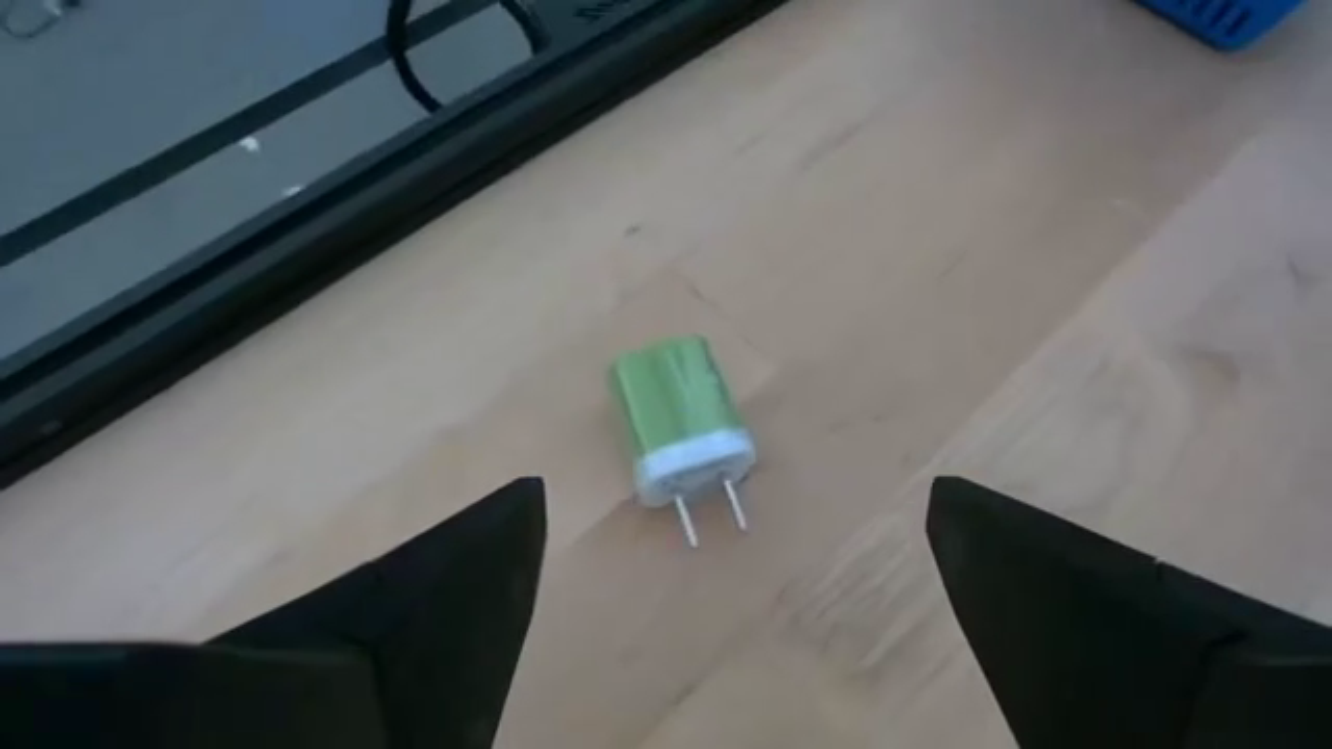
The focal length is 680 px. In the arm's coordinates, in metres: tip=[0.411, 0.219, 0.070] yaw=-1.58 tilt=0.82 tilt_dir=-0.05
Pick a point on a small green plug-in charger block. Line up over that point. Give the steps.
Small green plug-in charger block: pixel (692, 437)
Going straight down, the gripper lands at: (697, 583)
Error right in the picture ≈ -0.003 m
Error up in the picture ≈ 0.027 m
Picture right, in the arm's axes = (cos(yaw), sin(yaw)) = (cos(-1.58), sin(-1.58)) = (-0.009, -1.000)
Picture up, in the arm's axes = (-sin(yaw), cos(yaw)) = (1.000, -0.009)
Move = error right * picture right + error up * picture up = -0.003 * (-0.009, -1.000) + 0.027 * (1.000, -0.009) = (0.027, 0.003) m
Target = tip + move = (0.411, 0.219) + (0.027, 0.003) = (0.438, 0.222) m
Distance to move = sqrt(0.027^2 + 0.003^2) = 0.027 m
Lined up to begin with (within 0.02 m)? 0.027 >= 0.02, so no
